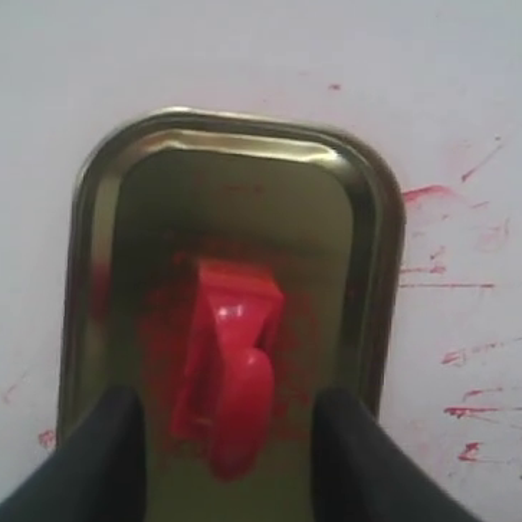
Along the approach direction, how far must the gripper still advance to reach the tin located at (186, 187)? 8.4 cm
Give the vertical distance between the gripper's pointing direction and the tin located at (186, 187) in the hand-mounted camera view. up: 3.3 cm
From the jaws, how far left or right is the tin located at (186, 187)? left: 1.1 cm
